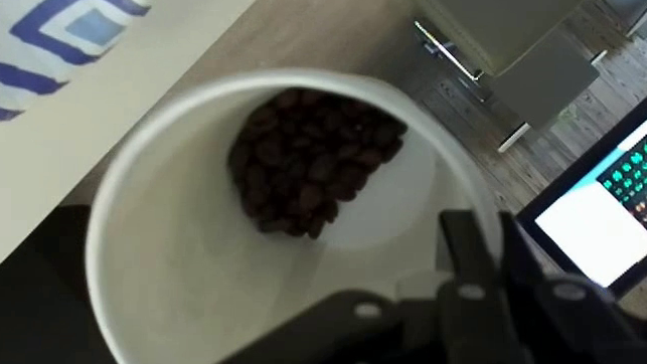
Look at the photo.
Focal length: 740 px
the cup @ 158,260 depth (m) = 0.18
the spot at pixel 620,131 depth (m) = 4.42
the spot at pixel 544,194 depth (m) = 4.52
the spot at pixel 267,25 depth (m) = 2.45
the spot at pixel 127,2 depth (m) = 0.22
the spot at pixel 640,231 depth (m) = 4.37
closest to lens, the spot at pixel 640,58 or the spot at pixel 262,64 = spot at pixel 262,64
